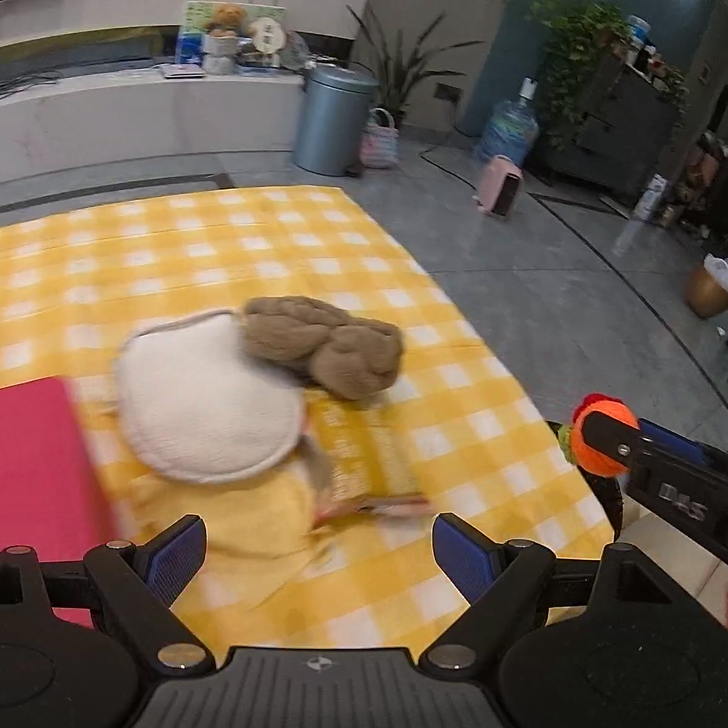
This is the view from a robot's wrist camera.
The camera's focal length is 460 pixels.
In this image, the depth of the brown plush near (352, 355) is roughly 30.2 cm.
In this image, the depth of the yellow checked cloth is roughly 35.6 cm.
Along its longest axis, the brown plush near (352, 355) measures 11.4 cm.
